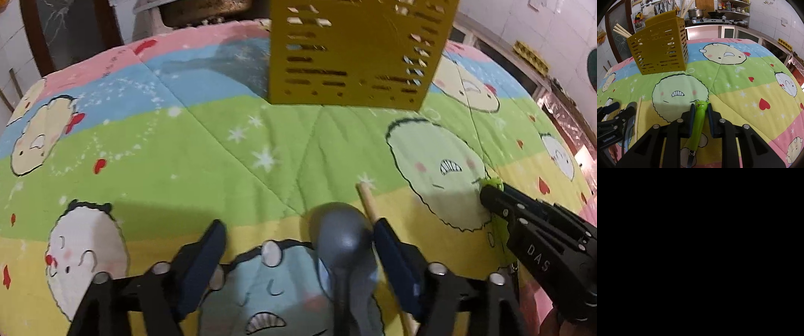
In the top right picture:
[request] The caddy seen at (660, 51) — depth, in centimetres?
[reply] It's roughly 15.6 cm from the lens.
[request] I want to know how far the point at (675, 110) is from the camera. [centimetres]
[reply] Close to 12.5 cm.
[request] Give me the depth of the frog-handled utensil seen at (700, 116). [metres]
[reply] It's 0.102 m away.
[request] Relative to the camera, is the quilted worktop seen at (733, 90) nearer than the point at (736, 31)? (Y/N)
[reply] Y
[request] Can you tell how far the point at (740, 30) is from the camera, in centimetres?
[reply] About 103.5 cm from the camera.
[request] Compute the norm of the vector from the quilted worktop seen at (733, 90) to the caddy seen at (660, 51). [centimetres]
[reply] ~17.7 cm
